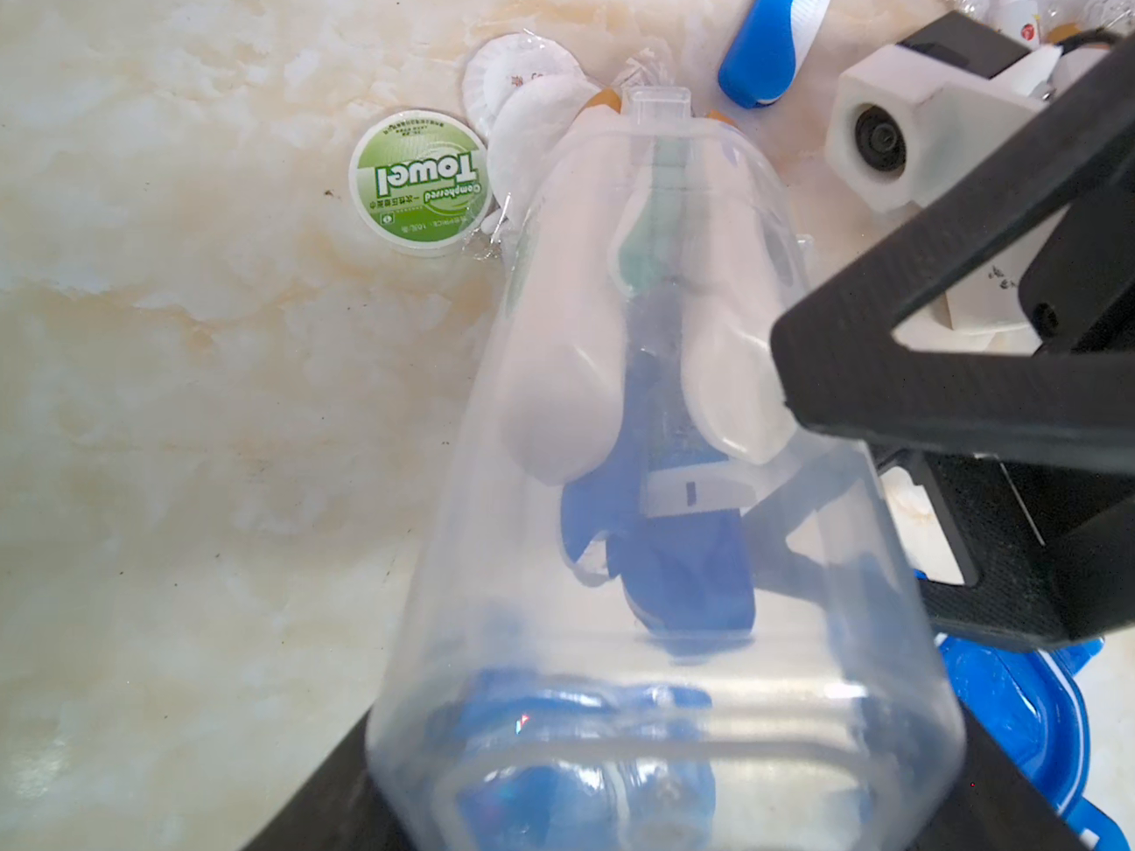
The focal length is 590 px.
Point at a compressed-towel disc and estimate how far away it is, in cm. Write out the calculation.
Location: (419, 185)
Edges: (414, 110), (423, 254)
Size in the image = √((423 − 414)² + (254 − 110)²) = 144 px
Actual size ≈ 4.9 cm
Distance = focal length × actual size / size in the image = 590 × 4.9 / 144 = 20.1 cm
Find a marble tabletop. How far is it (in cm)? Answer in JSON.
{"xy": [80, 296], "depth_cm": 17.7}
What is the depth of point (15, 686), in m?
0.160
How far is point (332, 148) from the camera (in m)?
0.200
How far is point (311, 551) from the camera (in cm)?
18.1
